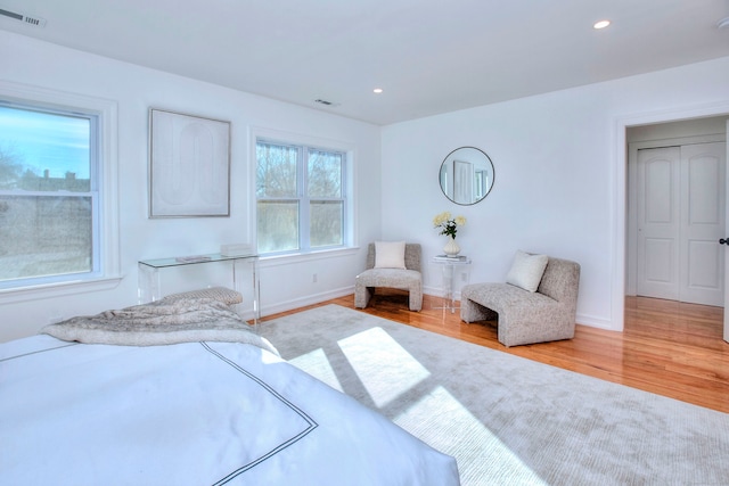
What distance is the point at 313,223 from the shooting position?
16.3 ft

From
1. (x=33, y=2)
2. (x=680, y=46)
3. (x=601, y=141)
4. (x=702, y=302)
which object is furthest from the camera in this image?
(x=702, y=302)

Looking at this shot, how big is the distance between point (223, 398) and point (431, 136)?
471 cm

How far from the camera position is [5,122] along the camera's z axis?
2.74 m

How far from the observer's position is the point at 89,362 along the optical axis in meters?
1.33

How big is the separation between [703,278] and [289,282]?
532 cm

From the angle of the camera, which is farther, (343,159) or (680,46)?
(343,159)

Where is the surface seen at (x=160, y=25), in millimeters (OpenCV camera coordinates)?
(-1430, -1522, 2541)

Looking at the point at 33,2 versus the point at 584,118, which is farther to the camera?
the point at 584,118

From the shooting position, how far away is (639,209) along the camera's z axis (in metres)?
5.17

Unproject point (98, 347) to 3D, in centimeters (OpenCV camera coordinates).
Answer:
(-108, 42, 147)

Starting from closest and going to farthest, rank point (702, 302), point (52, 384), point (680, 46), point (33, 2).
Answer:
point (52, 384) < point (33, 2) < point (680, 46) < point (702, 302)

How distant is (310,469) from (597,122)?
4273 millimetres

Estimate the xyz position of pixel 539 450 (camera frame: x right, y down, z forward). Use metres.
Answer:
(0.89, 1.06, 1.85)

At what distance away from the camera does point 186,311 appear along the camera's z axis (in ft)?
6.13

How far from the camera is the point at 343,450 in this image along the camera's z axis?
2.78 feet

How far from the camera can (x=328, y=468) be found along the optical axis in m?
0.79

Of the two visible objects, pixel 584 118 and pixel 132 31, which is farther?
pixel 584 118

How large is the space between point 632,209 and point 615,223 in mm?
2033

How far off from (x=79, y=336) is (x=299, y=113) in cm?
361

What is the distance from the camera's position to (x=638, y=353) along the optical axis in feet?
10.2

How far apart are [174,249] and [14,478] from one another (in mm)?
3033

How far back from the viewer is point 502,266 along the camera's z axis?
4531 millimetres
